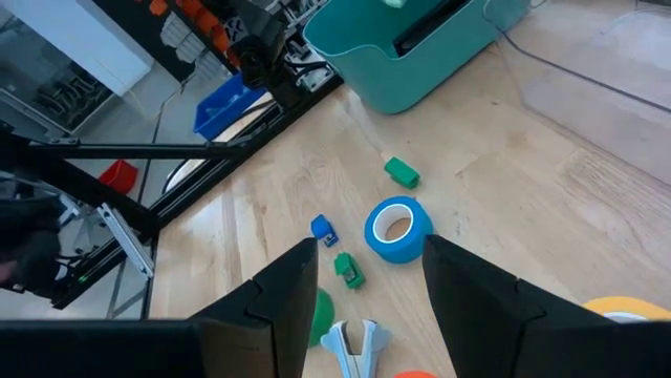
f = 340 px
(1) Report the 3D vector pointing from the gripper's fingertips to the blue tape roll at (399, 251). Axes: x right, y up, z backward. Units: m.
Solution: (0.046, -0.036, -0.201)
(2) Position of the yellow tape w.r.t. the fingertips, camera axes x right, y up, z backward, in m.
Solution: (0.154, -0.050, -0.094)
